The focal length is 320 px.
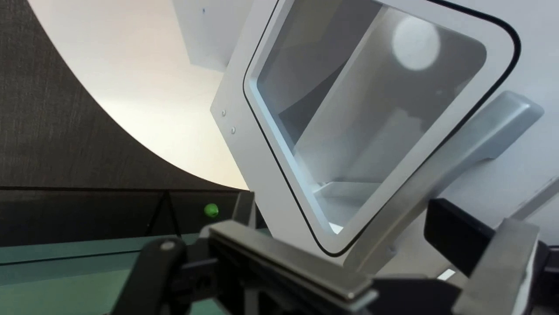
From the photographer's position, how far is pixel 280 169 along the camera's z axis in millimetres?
277

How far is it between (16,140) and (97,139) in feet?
0.794

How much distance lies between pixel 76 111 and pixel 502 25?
1.274 metres

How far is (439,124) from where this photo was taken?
0.169 m

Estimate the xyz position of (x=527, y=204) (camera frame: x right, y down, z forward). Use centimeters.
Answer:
(10.6, 1.9, 13.7)

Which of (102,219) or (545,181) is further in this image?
(102,219)

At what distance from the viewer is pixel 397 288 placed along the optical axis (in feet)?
0.308

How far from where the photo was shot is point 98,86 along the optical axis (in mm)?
379

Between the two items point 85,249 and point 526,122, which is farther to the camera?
point 85,249

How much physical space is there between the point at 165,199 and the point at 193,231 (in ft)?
0.682

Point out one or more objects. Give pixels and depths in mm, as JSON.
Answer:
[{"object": "oven door", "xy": [500, 46], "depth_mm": 148}, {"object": "grey handle", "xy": [463, 153], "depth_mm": 136}]

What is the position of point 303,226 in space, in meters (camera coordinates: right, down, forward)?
(0.017, 0.052, 0.247)

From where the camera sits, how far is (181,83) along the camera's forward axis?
42.0 cm

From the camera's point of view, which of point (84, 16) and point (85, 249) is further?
point (85, 249)

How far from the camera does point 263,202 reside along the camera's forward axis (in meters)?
0.292

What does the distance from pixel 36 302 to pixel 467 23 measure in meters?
1.429

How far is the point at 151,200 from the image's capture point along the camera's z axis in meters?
1.560

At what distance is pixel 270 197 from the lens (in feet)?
0.934
